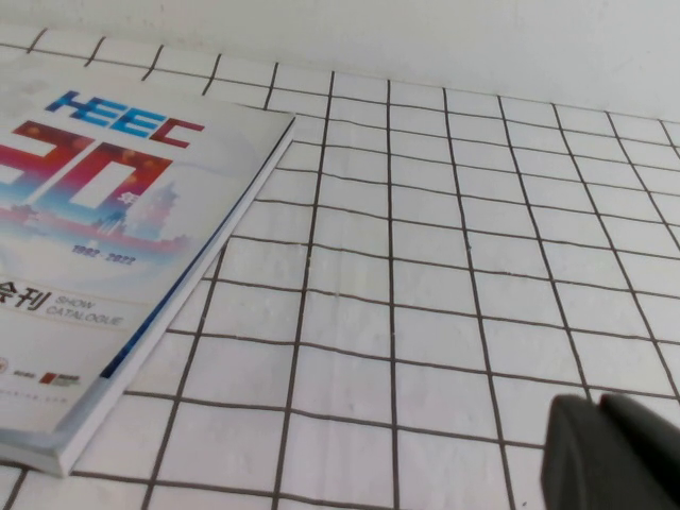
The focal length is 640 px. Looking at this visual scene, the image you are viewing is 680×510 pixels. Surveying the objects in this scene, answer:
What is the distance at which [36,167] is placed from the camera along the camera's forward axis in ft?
1.23

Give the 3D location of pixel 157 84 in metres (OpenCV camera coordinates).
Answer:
(-0.137, -0.140, 0.491)

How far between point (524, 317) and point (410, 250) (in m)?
0.08

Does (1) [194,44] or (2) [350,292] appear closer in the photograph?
(2) [350,292]

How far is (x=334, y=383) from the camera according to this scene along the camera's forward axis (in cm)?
30.0

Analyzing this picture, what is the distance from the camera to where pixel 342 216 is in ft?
1.31

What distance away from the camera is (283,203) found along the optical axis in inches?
15.79

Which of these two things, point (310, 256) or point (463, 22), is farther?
point (463, 22)

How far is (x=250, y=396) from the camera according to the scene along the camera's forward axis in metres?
0.29

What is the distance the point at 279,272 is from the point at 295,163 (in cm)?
11.4

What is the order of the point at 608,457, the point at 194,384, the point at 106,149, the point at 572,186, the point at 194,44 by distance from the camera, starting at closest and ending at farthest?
the point at 608,457
the point at 194,384
the point at 106,149
the point at 572,186
the point at 194,44

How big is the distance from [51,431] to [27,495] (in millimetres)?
24

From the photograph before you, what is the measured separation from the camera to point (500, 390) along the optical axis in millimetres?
313

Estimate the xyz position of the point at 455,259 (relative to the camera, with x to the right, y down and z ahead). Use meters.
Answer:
(0.070, -0.005, 0.384)

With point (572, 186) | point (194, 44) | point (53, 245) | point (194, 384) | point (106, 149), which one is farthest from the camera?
point (194, 44)

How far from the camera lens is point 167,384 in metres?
0.28

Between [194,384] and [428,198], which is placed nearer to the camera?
[194,384]

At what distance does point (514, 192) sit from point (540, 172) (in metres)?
0.04

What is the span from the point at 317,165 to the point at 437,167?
8.8 cm

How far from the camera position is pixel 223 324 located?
31.7 cm

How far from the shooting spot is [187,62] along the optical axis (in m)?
0.53

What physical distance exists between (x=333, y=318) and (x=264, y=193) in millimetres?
113

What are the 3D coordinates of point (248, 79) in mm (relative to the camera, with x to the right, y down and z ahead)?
(-72, -152, 519)
